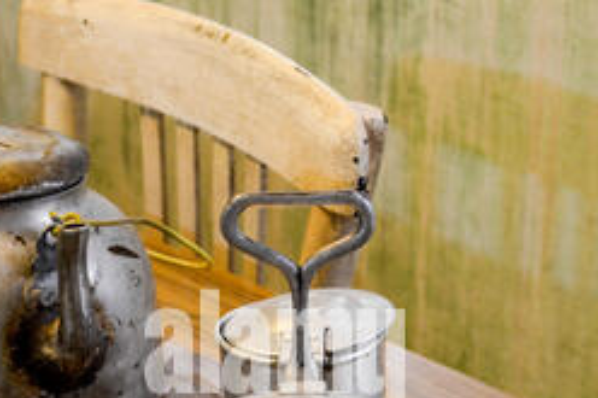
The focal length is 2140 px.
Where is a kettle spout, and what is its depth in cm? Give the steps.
Position in the image: (66, 324)
Edge pixels: (54, 391), (80, 225)
Apparent span = √((80 − 54)² + (391 − 225)²) = 168 px
Actual span ≈ 9.6 cm
Distance from the camera = focal length × actual span / apparent span = 2140 × 9.6 / 168 = 122.3 cm
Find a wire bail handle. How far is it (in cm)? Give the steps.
Position in the image: (300, 268)
Edge pixels: (300, 194), (307, 377)
Apparent span = √((307 − 300)² + (377 − 194)²) = 183 px
Actual span ≈ 9.0 cm
Distance from the camera = focal length × actual span / apparent span = 2140 × 9.0 / 183 = 105.2 cm
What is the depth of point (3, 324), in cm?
121.0
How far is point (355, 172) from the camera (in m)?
1.405
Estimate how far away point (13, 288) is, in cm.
120.9
